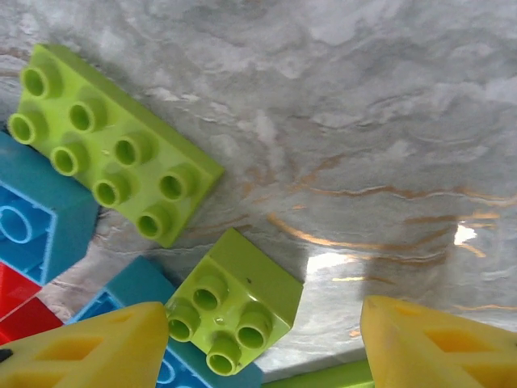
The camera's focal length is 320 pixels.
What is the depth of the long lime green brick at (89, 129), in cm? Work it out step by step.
Physical size: about 6.1 cm
Edge pixels: (20, 77), (194, 209)
Apparent size = sqrt((194 - 20)^2 + (209 - 77)^2) = 218 px
Depth = focal length * physical size / apparent size = 320 * 6.1 / 218 = 9.0 cm
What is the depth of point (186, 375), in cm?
10.6
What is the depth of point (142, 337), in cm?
7.7
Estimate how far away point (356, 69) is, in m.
0.078
